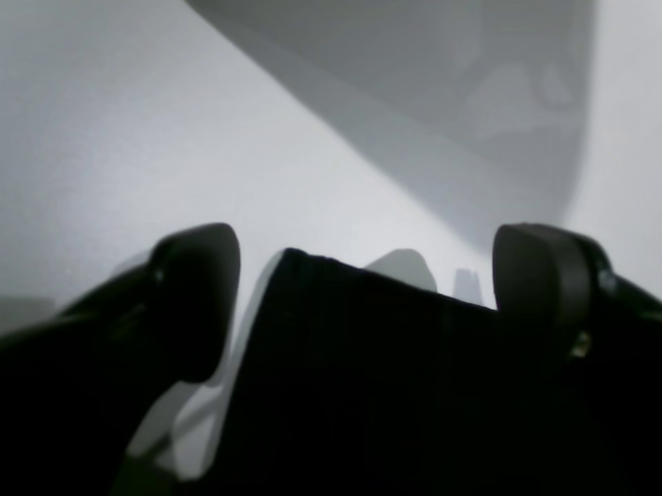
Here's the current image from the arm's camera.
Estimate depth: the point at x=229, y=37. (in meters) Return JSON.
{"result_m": 0.132}
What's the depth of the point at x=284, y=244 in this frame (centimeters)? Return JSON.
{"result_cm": 12.1}
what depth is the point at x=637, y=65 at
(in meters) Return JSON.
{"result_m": 0.182}
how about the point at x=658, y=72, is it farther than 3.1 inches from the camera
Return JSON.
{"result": true}
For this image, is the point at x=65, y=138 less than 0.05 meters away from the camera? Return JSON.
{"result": false}
